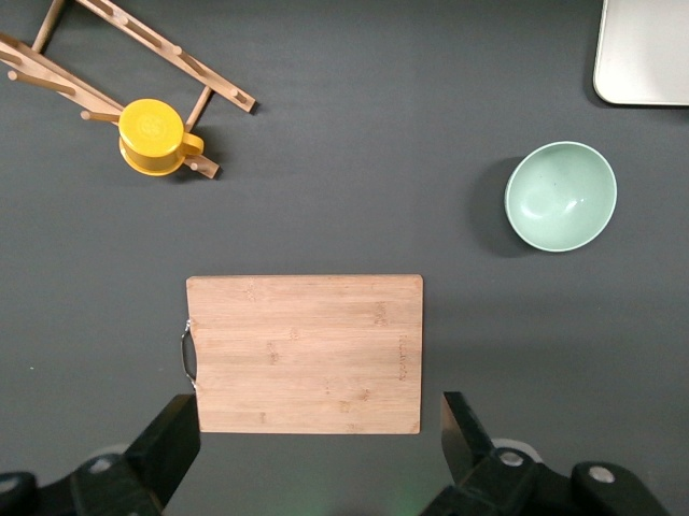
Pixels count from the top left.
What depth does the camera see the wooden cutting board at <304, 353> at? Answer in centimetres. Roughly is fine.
Around 60 cm.
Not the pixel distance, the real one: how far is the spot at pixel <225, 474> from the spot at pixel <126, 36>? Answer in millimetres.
Around 651 mm.
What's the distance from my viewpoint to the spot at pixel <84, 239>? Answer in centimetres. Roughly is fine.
Around 60 cm.
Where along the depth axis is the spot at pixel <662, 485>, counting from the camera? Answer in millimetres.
Around 628 mm.
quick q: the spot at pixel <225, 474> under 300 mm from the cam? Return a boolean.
False
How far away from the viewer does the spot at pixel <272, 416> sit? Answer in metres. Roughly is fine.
Around 0.62 m.
